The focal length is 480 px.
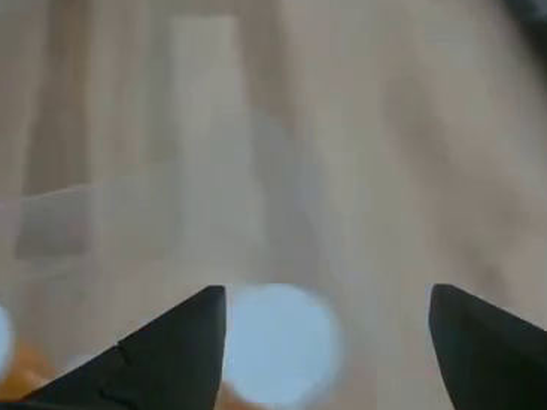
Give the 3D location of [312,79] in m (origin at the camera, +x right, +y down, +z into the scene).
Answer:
(0.027, -0.085, 0.332)

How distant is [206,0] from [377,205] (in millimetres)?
202

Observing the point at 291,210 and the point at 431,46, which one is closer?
the point at 291,210

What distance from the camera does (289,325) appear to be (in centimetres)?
17.2

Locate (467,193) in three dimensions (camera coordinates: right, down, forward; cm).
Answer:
(12.0, -0.7, 29.7)

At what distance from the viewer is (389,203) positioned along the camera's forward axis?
28.7 centimetres

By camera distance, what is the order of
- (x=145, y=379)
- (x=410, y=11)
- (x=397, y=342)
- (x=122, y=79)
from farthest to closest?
(x=410, y=11) → (x=122, y=79) → (x=397, y=342) → (x=145, y=379)

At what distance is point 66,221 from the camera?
0.26 m

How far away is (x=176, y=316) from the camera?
86 mm

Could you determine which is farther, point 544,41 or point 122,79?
point 544,41

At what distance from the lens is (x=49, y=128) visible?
11.36 inches

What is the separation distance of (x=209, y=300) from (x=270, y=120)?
0.23 meters

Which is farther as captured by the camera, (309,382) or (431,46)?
(431,46)

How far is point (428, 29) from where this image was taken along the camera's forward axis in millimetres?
374

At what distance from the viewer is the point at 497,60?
0.36 meters

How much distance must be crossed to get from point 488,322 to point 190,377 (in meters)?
0.05

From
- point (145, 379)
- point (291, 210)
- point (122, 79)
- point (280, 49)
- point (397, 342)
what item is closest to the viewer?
point (145, 379)

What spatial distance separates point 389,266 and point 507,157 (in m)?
0.12

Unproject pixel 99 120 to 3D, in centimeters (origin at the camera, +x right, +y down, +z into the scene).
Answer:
(-10.5, -5.1, 29.5)

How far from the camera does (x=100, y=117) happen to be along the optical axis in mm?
296

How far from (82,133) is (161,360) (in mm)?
249

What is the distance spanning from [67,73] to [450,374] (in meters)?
0.30

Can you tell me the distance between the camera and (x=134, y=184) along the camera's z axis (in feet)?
0.90
